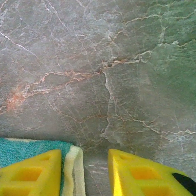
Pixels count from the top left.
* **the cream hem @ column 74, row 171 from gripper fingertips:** 11mm
